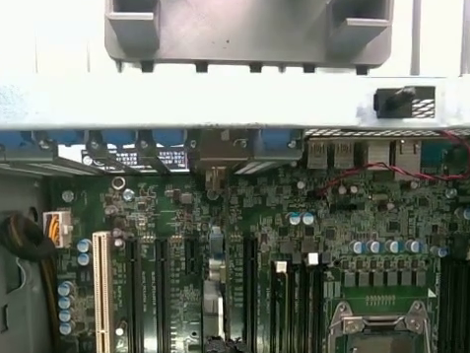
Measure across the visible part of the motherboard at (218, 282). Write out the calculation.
True span ≈ 27.2 cm
Edges: (58, 285), (441, 278)
Span in pixels = √((441 - 58)² + (285 - 278)²) = 383 px
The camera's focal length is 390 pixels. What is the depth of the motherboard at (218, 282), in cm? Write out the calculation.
Depth = focal length × true span / span in pixels = 390 × 27.2 / 383 = 27.7 cm
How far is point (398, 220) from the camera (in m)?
0.275
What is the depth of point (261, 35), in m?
0.279
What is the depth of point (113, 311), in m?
0.272
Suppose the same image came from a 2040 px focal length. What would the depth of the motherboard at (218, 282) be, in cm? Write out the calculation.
Depth = focal length × true span / span in pixels = 2040 × 27.2 / 383 = 144.9 cm
